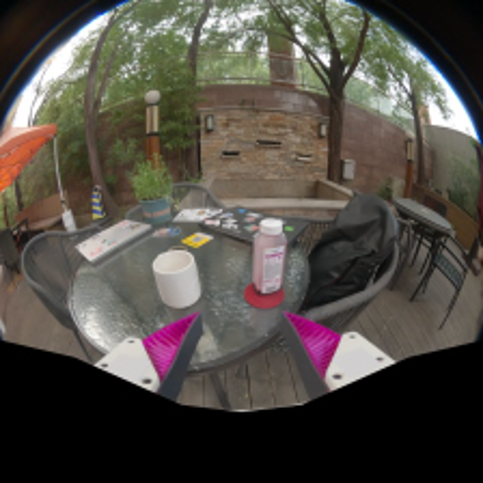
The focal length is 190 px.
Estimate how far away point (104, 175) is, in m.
2.94
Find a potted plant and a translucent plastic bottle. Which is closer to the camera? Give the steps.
Potted plant: pixel (152, 184), depth: about 69.4 cm
Translucent plastic bottle: pixel (270, 242), depth: about 35.5 cm
Depths: 35.5 < 69.4
Closer: translucent plastic bottle
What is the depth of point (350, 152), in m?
3.40
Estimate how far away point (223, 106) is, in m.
2.86
